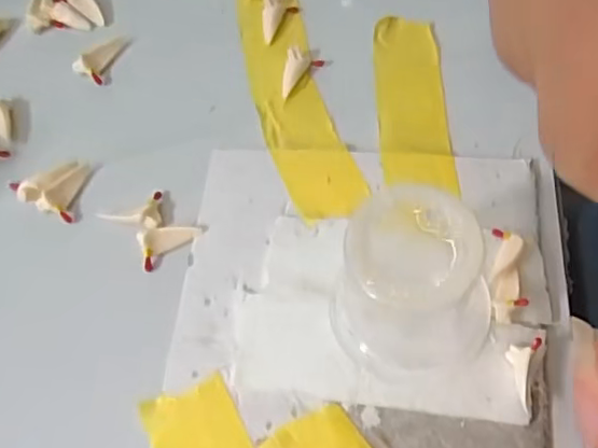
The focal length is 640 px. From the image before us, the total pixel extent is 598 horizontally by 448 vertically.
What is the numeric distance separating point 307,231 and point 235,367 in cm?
3.9

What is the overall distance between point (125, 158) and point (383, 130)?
0.073 m

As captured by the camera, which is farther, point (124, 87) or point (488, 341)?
point (124, 87)

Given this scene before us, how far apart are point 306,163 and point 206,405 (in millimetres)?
69

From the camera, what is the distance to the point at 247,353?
15.6cm

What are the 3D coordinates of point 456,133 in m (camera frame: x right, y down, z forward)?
(0.045, -0.026, 0.180)

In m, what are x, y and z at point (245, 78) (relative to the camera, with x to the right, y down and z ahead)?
(-0.015, -0.044, 0.200)

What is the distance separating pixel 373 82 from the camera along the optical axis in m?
0.193

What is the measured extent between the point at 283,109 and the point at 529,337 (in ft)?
0.316

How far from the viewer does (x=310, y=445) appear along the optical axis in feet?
0.472

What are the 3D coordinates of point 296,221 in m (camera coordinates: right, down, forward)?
(0.000, 0.000, 0.170)

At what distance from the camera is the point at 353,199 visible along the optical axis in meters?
0.171

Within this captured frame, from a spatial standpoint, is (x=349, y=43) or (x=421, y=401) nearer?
(x=421, y=401)

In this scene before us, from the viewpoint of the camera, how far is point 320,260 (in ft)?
0.534

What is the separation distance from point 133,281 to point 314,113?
0.224ft

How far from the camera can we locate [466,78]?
190 millimetres

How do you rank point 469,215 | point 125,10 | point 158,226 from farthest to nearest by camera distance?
point 125,10, point 158,226, point 469,215

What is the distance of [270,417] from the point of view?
0.488 feet

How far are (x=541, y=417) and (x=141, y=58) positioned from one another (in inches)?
6.17

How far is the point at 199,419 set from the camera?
0.152m

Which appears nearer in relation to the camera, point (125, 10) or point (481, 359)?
point (481, 359)

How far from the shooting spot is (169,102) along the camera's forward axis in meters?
0.201

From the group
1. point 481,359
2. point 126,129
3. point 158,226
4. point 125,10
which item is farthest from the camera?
point 125,10
